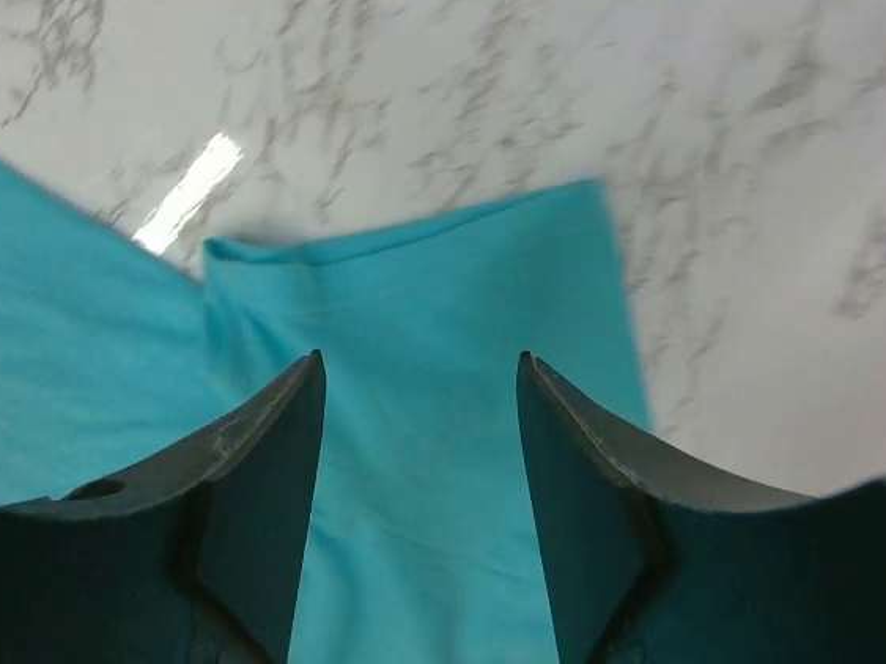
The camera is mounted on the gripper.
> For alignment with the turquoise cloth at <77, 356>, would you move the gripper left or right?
Left, as far as I can tell.
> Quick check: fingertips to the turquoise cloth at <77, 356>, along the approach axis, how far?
Approx. 56 mm.
